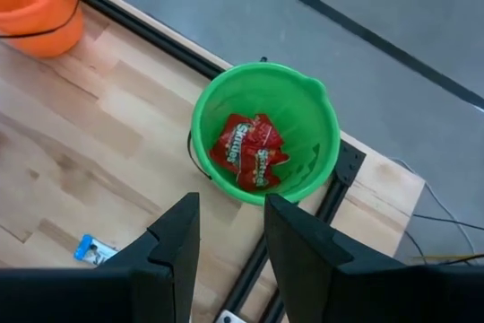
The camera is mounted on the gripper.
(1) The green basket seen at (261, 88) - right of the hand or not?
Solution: yes
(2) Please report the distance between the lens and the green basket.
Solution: 37.8 cm
